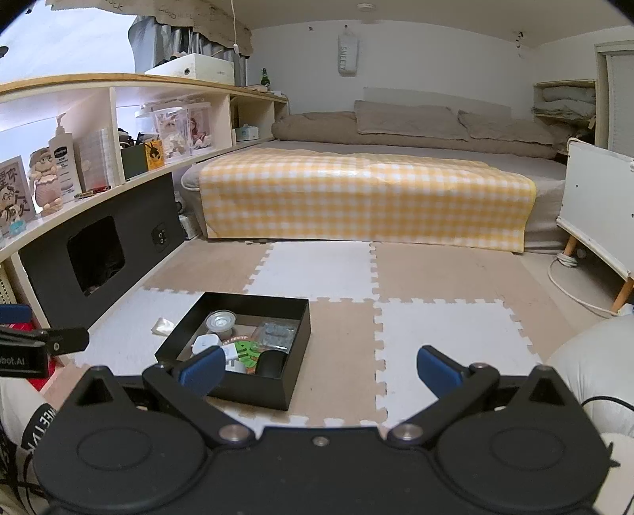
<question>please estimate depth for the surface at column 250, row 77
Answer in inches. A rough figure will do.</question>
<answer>About 71 inches.</answer>
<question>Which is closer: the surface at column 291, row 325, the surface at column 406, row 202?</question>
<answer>The surface at column 291, row 325.</answer>
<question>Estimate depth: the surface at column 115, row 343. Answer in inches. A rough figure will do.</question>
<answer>About 18 inches.</answer>
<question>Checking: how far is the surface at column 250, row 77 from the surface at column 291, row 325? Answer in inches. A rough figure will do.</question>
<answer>About 83 inches.</answer>
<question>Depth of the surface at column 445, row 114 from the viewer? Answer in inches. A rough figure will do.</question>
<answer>About 67 inches.</answer>
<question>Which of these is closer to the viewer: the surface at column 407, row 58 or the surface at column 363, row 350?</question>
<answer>The surface at column 363, row 350.</answer>
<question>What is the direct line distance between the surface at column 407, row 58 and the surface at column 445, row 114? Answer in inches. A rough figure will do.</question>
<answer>About 20 inches.</answer>
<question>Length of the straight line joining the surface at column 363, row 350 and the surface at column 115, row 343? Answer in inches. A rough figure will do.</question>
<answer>About 19 inches.</answer>
